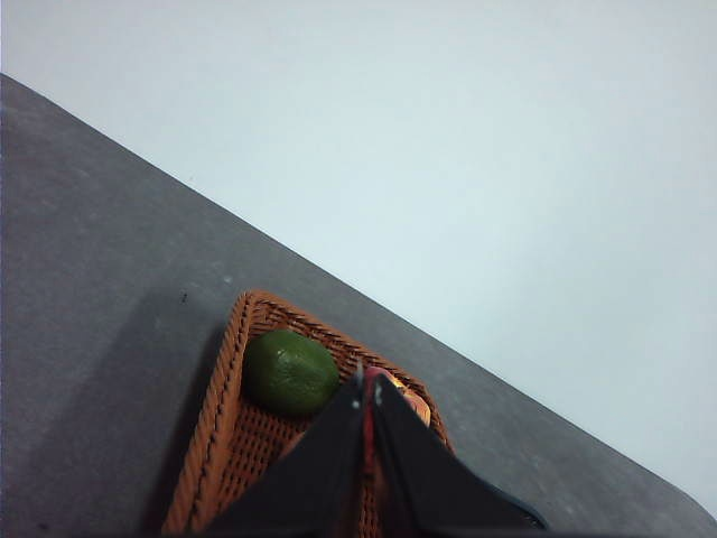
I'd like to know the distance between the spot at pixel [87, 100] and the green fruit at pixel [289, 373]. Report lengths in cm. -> 51.2
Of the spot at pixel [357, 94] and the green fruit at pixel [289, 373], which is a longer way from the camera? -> spot at pixel [357, 94]
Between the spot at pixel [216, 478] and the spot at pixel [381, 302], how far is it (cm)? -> 57.4
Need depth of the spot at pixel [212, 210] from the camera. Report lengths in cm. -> 69.3
